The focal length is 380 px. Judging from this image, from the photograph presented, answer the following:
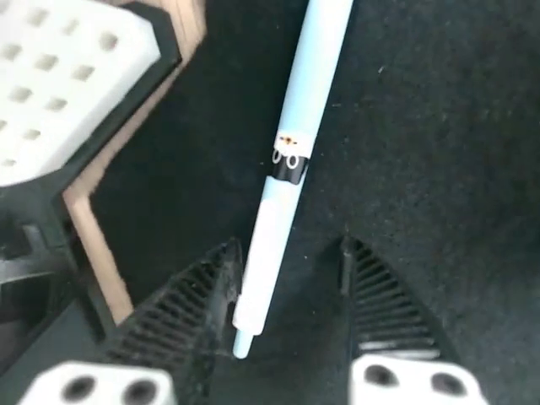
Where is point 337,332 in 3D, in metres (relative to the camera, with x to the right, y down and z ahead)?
(0.028, 0.053, 0.150)

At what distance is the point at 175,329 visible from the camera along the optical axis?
0.095m

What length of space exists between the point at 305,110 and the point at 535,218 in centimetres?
9.0

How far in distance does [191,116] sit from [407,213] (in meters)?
0.083

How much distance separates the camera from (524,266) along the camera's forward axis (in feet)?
0.456

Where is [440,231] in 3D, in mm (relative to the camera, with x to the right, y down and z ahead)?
(62, 12, 136)

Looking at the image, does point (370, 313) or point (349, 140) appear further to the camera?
point (349, 140)

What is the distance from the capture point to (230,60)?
125 mm

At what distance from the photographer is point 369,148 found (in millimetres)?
128

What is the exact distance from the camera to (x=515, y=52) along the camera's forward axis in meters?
0.118

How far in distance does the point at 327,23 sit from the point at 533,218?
3.86 inches

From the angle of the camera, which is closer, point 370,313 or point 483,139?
point 370,313

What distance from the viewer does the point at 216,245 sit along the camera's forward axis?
148mm

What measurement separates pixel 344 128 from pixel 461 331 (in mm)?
91

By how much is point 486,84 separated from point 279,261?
0.291ft

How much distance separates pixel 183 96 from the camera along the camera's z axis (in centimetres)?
13.0

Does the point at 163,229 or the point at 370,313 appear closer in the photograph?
the point at 370,313

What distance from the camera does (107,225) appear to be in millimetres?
146

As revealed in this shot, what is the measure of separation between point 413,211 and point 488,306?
0.049 meters

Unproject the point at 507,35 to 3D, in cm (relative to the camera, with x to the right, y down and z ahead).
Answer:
(7.4, -5.0, 11.7)

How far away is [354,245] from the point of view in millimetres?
131
